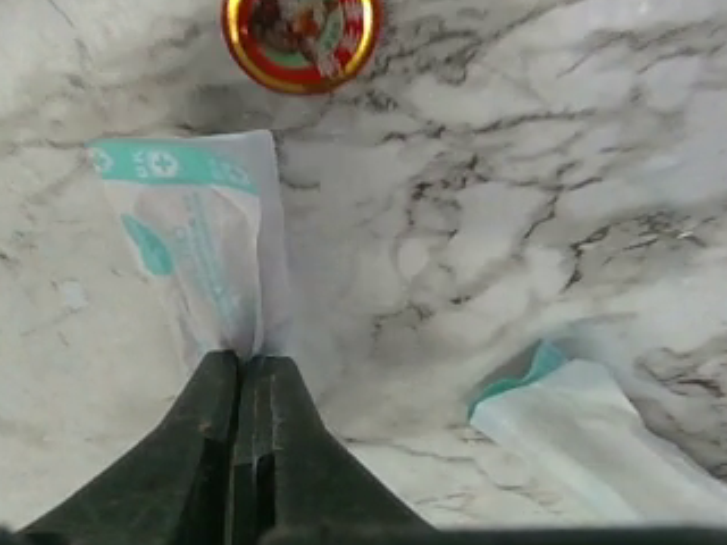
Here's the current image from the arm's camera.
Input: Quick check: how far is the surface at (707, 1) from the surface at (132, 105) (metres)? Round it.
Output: Straight line: 0.10 m.
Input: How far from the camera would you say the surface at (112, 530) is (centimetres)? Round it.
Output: Its depth is about 8 cm.
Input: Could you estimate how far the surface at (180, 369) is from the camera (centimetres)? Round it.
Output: That's 19 cm.
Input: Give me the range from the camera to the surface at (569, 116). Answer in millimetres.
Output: Looks like 159 mm.
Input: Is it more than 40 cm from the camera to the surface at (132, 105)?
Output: No
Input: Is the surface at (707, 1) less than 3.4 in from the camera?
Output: No
